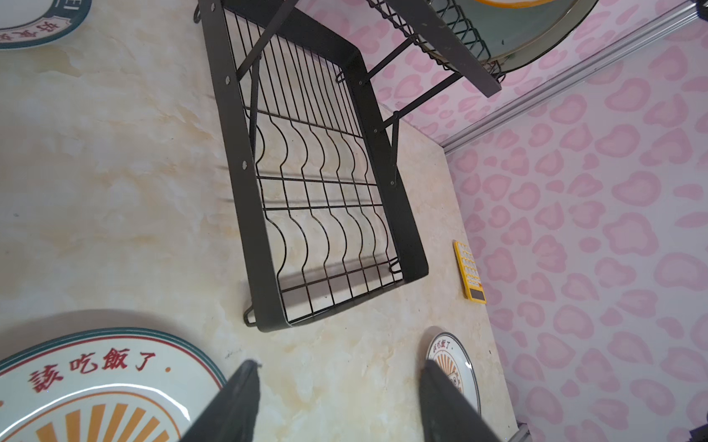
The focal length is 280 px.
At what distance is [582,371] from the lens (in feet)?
2.180

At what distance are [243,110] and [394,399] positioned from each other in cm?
40.0

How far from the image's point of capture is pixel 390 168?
1.608ft

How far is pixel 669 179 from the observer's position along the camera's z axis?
614mm

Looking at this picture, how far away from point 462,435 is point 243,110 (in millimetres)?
296

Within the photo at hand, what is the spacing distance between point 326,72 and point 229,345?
459mm

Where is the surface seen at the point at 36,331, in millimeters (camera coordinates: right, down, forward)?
(-220, 71, 181)

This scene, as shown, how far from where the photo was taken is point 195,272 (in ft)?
0.875

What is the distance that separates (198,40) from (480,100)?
0.701 m

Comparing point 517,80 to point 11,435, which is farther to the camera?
point 517,80

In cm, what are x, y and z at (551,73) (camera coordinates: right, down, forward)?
(49.5, -34.7, 73.1)

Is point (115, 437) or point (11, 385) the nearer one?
point (11, 385)

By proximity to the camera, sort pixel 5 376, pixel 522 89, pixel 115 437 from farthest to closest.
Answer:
pixel 522 89 > pixel 115 437 > pixel 5 376

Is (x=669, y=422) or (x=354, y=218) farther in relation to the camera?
(x=669, y=422)

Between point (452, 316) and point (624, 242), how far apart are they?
1.346 feet

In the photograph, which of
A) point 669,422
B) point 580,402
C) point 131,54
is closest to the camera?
point 131,54

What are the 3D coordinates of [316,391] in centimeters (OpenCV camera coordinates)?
(-4.4, 18.1, 32.0)

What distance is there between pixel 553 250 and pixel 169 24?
0.875m

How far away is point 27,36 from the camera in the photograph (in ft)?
0.685

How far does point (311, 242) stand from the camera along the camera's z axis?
383 millimetres

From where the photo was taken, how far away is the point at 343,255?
416 millimetres

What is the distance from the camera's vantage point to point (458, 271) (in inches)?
27.53

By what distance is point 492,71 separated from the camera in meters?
0.340
